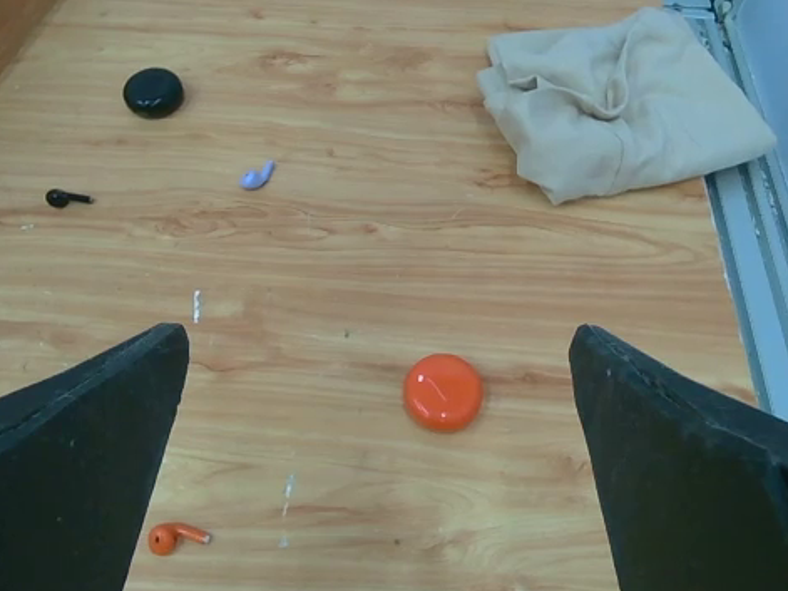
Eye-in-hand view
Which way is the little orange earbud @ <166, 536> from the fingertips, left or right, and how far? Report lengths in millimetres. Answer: 128 mm left.
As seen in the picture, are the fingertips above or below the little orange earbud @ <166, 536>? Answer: Above.
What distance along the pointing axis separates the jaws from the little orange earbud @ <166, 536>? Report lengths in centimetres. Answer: 3.4 cm.
